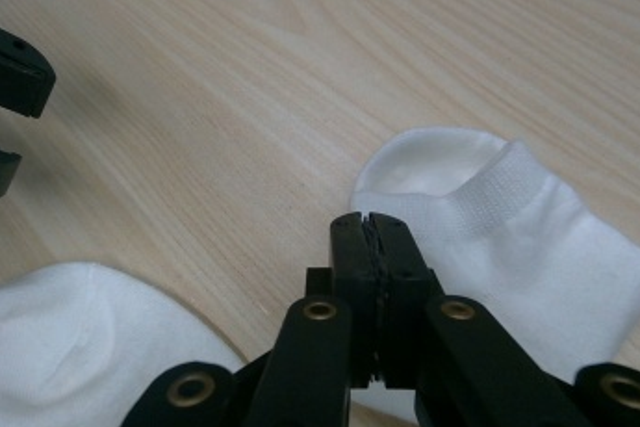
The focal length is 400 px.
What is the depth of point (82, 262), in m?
0.131
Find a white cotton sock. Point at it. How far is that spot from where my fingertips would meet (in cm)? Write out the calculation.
Where the fingertips would meet: pixel (361, 244), depth ≈ 11.2 cm
White cotton sock: pixel (522, 253), depth ≈ 12.4 cm
Ahead = object depth - fingertip depth = 12.4 - 11.2 = 1.2 cm
Right of the fingertips ≈ 5.1 cm
Down from the fingertips ≈ 0.4 cm
Straight-line distance = √(ahead² + right² + down²) = √(1.2² + 5.1² + 0.4²) = 5.3 cm
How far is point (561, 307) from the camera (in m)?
0.121
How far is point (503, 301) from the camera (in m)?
0.115
